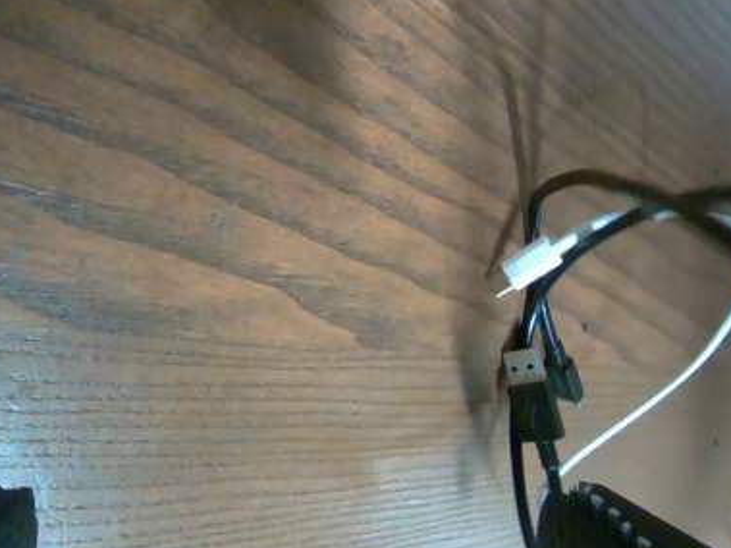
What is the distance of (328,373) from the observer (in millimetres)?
177

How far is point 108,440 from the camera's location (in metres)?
0.134

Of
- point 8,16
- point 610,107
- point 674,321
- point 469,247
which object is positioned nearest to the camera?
point 8,16

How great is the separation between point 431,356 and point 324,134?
0.087m

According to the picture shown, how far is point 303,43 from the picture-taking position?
14.3 centimetres

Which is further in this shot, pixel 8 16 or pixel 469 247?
pixel 469 247

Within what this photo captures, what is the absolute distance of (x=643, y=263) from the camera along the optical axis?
29.5 centimetres

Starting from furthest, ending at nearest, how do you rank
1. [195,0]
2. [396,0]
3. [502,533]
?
[502,533] > [396,0] > [195,0]

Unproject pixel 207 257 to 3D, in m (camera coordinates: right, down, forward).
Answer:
(-0.036, -0.004, 0.140)

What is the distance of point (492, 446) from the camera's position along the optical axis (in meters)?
0.251

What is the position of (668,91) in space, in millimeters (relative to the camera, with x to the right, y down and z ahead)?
(119, -72, 266)

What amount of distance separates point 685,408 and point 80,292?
37.6 centimetres

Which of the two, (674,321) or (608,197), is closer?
(608,197)

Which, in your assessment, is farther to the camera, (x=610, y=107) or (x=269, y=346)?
(x=610, y=107)

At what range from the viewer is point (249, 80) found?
13.5 cm

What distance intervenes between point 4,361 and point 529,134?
167mm

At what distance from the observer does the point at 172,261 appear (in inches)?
5.28

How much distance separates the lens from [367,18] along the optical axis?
0.153m

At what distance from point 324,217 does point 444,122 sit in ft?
0.156

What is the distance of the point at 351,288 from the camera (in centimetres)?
17.4

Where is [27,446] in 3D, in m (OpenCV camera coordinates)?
(-0.070, 0.036, 0.122)

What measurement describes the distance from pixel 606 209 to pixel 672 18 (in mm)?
74

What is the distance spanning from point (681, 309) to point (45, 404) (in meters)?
0.318
